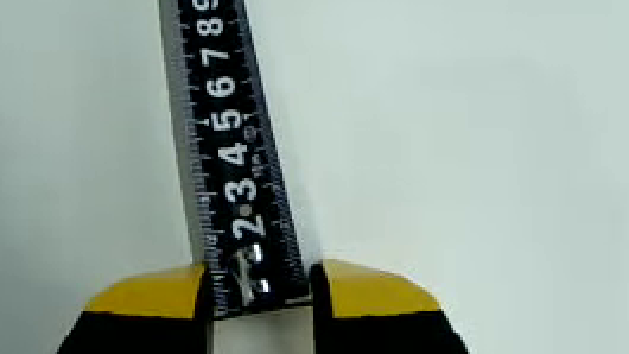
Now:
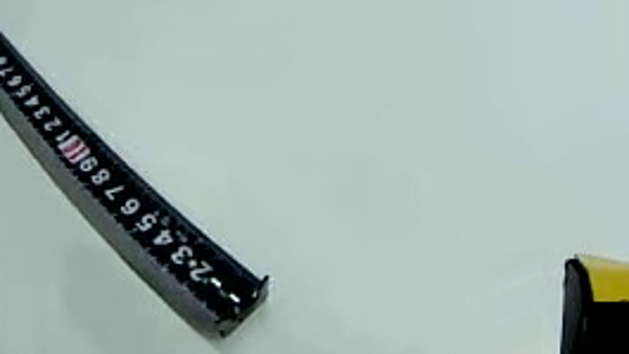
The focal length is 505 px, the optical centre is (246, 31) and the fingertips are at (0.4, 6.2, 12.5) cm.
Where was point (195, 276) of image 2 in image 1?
[237, 230]
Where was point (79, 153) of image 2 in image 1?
out of view
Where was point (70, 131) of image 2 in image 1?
out of view
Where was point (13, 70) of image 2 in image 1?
out of view
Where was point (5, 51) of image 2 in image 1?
out of view
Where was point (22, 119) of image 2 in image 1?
out of view
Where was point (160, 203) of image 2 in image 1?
[258, 103]
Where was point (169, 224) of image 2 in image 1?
[252, 141]
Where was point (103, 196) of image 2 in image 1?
[196, 54]
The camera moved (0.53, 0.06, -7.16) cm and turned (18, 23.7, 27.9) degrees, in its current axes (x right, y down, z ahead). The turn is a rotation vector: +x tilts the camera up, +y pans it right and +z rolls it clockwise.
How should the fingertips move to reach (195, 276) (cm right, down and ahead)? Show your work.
Match in image 1: (237, 230)
Lens distortion: noticeable, but triangulation still works here
Without the rotation = (237, 230) rotated by (-18, -23.7, -27.9) degrees = (169, 494)
Disparity in y = 494 - 276 = 218 px
Pixels from centre = 494 - 31 = 463 px
Depth = (focal length · move down - pixels from centre · move ahead) / disparity = (505 · 0.06 - 463 · (-7.16)) / 218 = (30.3 - (-3315.08)) / 218 = 3345.38 / 218 = 15.3 cm
Right of the camera ≈ -1.7 cm
Down from the camera ≈ 8.1 cm
From the fingertips = (right, down, depth) - fingertips = (-1.7, 8.1, 15.3) - (0.4, 6.2, 12.5) = (-2.1, 1.9, 2.8) cm
Between the fingers? no
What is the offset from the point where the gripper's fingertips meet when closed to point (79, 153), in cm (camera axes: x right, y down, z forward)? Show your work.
Match in image 1: out of view, so can't triangulate
Depth ≈ 20.7 cm
Right of the camera ≈ -7.3 cm
Down from the camera ≈ 5.3 cm
From the fingertips = (right, down, depth) - fingertips = (-7.3, 5.3, 20.7) - (0.4, 6.2, 12.5) = (-7.7, -0.9, 8.2) cm
Between the fingers? no
